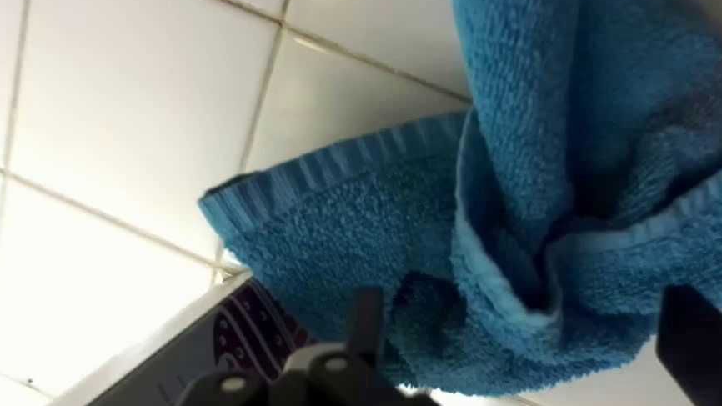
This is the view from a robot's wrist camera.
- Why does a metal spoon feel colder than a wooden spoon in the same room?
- Metal conducts heat away from the skin faster than wood does, although both spoons are at the same temperature.
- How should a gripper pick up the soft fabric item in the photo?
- It should pinch a raised fold of the fabric firmly and lift it slowly.
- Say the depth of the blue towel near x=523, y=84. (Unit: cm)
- Roughly 16.9 centimeters.
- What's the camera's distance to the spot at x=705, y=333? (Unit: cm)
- I'd say 12.4 centimeters.
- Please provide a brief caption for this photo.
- Crumpled blue towel on white tiles
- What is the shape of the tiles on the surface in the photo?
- Square or rectangular
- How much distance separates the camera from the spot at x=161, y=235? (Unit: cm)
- It's roughly 29.4 centimeters from the lens.
